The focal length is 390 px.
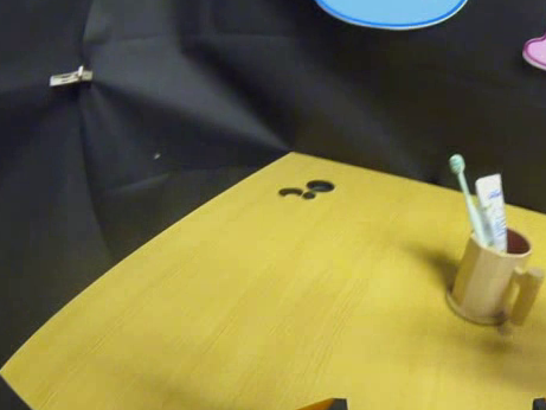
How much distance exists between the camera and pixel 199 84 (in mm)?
788

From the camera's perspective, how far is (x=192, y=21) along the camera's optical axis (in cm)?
72.9

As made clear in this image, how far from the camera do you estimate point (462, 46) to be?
1.802ft

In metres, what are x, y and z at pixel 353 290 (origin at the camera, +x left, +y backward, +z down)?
(-0.093, -0.437, 0.116)

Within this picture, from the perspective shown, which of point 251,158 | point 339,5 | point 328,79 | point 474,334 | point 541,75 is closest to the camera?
point 474,334

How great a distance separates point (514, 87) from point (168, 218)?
76.7 centimetres

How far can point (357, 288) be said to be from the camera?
17.35 inches

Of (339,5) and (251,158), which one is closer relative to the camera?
(339,5)

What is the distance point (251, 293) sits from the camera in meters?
0.437

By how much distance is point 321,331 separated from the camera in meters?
0.377

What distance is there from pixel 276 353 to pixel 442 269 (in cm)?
26.8

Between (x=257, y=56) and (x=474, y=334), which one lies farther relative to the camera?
(x=257, y=56)

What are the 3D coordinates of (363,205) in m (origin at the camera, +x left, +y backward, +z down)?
(-0.156, -0.647, 0.001)

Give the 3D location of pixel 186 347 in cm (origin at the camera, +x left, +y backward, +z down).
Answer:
(10.0, -36.0, 15.4)

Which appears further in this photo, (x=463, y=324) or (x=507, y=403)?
(x=463, y=324)

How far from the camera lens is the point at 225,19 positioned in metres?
0.712

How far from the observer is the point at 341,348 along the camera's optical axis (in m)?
0.351

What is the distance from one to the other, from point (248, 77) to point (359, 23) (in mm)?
262

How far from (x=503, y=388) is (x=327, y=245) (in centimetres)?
32.0

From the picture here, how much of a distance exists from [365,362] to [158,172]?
664mm

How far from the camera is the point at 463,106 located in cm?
60.6

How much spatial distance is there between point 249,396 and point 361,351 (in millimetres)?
126

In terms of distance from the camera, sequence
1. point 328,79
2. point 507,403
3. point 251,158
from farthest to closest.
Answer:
point 251,158 → point 328,79 → point 507,403
